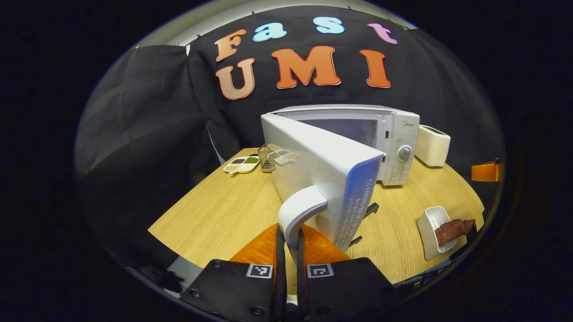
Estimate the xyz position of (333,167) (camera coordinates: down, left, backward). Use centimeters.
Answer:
(0.3, -3.0, -8.8)

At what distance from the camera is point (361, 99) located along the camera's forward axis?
65.6cm

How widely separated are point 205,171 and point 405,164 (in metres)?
1.165

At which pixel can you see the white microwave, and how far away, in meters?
(396, 143), 0.282 meters

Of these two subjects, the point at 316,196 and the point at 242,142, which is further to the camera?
the point at 242,142

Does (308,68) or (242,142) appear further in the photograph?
(242,142)

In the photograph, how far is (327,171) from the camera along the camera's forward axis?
9.7cm

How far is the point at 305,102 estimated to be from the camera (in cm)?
74.9

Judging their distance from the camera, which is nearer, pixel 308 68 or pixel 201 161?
pixel 308 68

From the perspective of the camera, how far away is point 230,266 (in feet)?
0.199

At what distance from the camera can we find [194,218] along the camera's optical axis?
1.080ft

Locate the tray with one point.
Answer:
(430, 230)

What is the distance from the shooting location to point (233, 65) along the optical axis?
26.38 inches

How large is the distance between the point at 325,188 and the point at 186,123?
1014mm

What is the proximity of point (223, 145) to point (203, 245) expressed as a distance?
0.946 m

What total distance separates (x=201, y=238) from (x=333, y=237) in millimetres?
327

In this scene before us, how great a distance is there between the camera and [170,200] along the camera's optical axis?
0.662 meters

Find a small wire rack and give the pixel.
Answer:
[266, 158]

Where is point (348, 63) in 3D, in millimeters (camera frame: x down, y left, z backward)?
(-628, -341, -545)

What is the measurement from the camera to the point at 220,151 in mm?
1070
